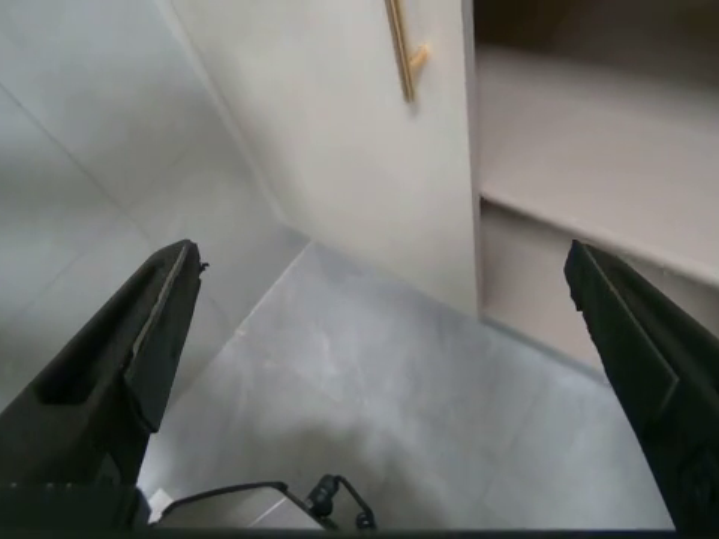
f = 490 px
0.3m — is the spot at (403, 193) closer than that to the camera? No.
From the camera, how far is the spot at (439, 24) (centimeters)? 40cm.
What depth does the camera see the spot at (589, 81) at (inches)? 24in.
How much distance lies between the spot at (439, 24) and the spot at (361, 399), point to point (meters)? 0.69m.
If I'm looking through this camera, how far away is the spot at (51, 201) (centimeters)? 63cm.
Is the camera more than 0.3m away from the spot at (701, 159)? Yes.
